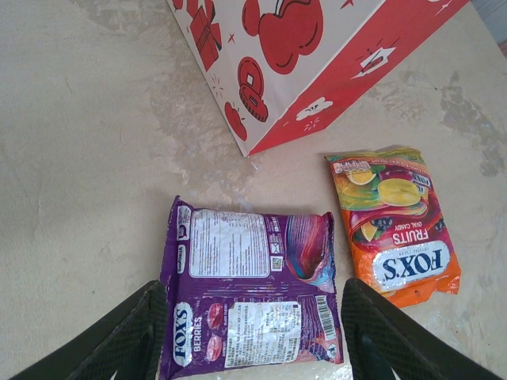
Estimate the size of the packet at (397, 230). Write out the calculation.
Actual size ≈ 16.3 cm
Edge pixels: (377, 152), (416, 303)
Size in the image = √((416 - 377)² + (303 - 152)²) = 156 px
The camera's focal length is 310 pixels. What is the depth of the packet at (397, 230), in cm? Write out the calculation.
Depth = focal length × actual size / size in the image = 310 × 16.3 / 156 = 32.4 cm
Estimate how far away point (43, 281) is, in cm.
22.3
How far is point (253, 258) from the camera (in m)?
0.244
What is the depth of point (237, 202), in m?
0.291
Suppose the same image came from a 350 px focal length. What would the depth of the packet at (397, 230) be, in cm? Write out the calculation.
Depth = focal length × actual size / size in the image = 350 × 16.3 / 156 = 36.6 cm
